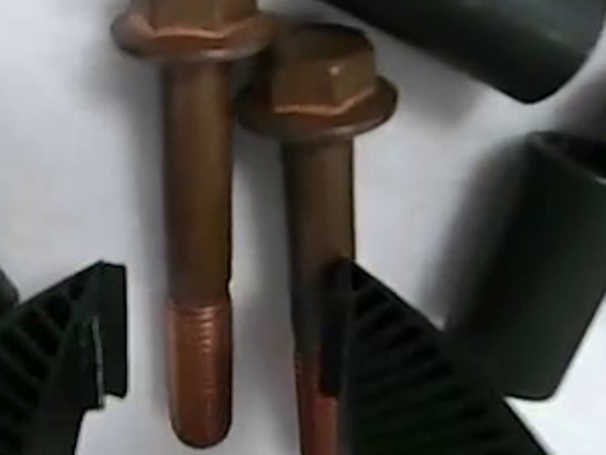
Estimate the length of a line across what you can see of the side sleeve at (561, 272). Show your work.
Actual size ~ 1.6 cm
Edges: (492, 237), (605, 294)
Apparent size = sqrt((605 - 492)**2 + (294 - 237)**2) = 127 px
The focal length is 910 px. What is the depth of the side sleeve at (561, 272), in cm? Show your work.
Distance = focal length * actual size / apparent size = 910 * 1.6 / 127 = 11.5 cm
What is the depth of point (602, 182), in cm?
11.6
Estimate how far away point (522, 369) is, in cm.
12.6
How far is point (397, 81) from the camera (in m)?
0.13
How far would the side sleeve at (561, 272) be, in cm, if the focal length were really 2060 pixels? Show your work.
Distance = focal length * actual size / apparent size = 2060 * 1.6 / 127 = 26.0 cm
